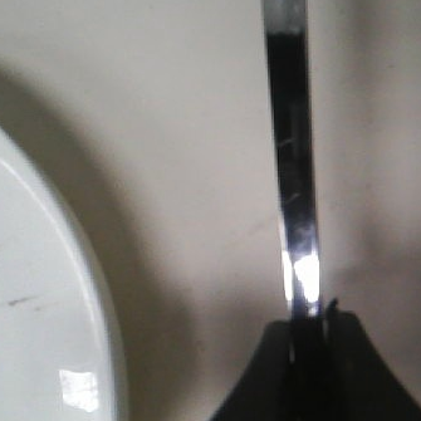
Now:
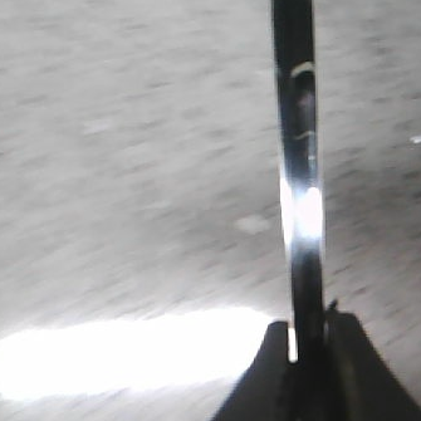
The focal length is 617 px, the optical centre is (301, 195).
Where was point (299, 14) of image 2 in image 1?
moved
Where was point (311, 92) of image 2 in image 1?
moved
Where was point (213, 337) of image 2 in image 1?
out of view
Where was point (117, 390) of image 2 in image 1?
out of view
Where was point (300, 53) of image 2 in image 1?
moved
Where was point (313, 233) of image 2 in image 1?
moved
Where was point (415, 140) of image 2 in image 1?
out of view
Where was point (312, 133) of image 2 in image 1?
moved
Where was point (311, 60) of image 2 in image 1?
moved
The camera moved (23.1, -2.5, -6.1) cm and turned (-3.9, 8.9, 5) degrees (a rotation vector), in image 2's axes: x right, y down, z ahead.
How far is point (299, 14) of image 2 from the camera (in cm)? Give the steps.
Match in image 1: it moved, so can't triangulate
Estimated depth ≈ 8.5 cm
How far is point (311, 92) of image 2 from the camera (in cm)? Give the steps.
Match in image 1: it moved, so can't triangulate
Estimated depth ≈ 9.1 cm
